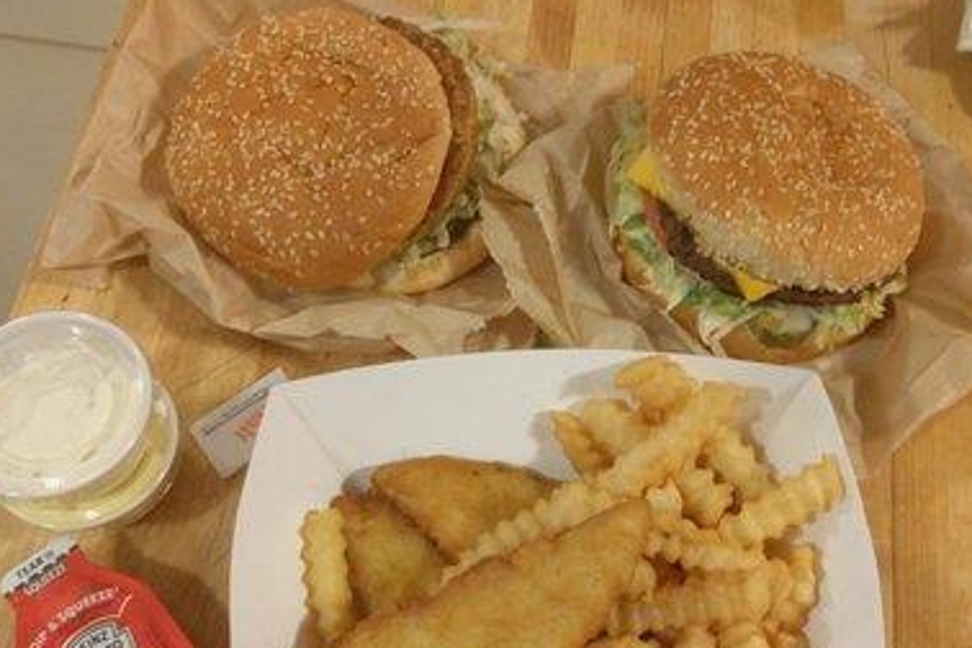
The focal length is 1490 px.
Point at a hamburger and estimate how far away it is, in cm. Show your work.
Location: (340, 153)
Endpoints: (165, 153), (518, 150)
Size in the image = √((518 - 165)² + (153 - 150)²) = 353 px
Actual size ≈ 13.6 cm
Depth = focal length · actual size / size in the image = 1490 · 13.6 / 353 = 57.4 cm
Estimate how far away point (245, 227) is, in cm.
56.7
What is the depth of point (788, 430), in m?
0.531
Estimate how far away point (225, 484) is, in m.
0.565
